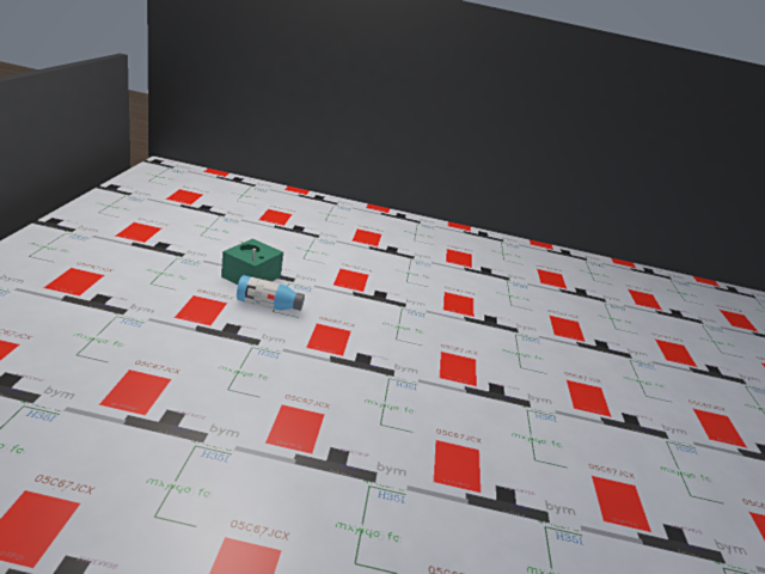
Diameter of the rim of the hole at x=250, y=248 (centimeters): 3.8 cm
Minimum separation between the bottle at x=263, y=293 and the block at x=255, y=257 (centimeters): 0.8 cm
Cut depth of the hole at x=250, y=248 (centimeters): 1.2 cm
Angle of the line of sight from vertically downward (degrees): 62°
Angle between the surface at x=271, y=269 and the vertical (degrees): 0°
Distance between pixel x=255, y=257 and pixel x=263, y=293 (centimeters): 9.3 cm
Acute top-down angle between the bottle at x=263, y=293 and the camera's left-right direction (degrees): 8°
